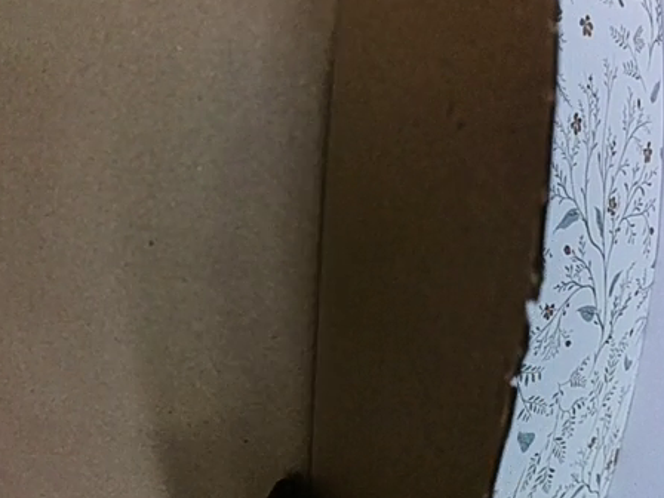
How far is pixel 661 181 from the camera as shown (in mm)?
414

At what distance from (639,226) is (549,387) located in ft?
0.559

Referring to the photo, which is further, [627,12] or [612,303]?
[612,303]

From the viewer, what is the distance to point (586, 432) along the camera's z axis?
0.443m

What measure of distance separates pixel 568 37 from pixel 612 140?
0.098 metres

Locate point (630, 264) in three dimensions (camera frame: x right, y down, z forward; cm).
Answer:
(27.2, 1.5, 40.7)

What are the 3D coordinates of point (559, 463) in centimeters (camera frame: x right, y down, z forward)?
(22.0, 21.0, 42.9)

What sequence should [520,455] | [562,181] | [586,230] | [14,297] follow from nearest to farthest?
[14,297] → [562,181] → [586,230] → [520,455]

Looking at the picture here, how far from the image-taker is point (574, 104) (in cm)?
31.6

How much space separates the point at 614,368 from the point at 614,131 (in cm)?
23.7

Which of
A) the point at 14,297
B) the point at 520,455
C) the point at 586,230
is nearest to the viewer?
the point at 14,297

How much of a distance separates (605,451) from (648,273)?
21.4 centimetres

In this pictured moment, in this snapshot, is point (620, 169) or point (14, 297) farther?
point (620, 169)

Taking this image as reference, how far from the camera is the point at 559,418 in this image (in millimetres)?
403

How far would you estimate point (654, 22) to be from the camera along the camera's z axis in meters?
0.358

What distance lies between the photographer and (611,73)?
334mm

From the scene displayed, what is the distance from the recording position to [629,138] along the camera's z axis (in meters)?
0.363

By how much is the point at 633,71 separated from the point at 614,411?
0.348 metres

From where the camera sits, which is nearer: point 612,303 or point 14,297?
point 14,297

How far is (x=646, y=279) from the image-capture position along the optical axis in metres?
0.433

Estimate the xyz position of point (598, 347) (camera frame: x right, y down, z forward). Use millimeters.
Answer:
(239, 90, 408)

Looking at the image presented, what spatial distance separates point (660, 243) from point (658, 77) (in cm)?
16.4

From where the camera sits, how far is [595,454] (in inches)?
18.54
